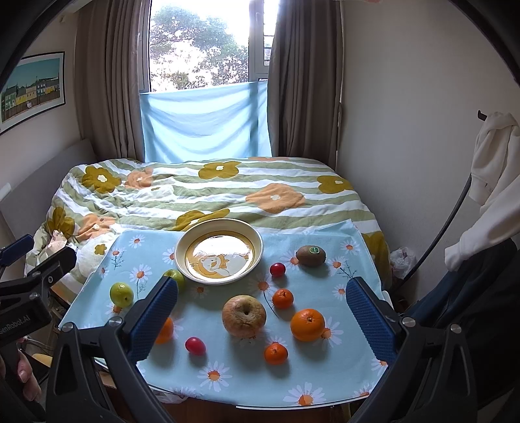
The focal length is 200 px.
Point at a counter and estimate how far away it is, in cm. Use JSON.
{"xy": [325, 387], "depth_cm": 22.0}
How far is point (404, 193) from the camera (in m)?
0.779
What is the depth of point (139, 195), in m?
1.047
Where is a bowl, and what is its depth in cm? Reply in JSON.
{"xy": [218, 251], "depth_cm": 45.9}
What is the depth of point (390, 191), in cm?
89.1
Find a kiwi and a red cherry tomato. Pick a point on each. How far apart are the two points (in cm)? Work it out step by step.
Kiwi: pixel (310, 255), depth: about 41.3 cm
Red cherry tomato: pixel (277, 269), depth: about 39.8 cm
Gap in the image plane: about 7.7 cm
Depth gap = 41.3 - 39.8 = 1.5 cm
Straight-line distance = sqrt(gap in the image plane^2 + depth gap^2) = sqrt(7.7^2 + 1.5^2) = 7.8 cm
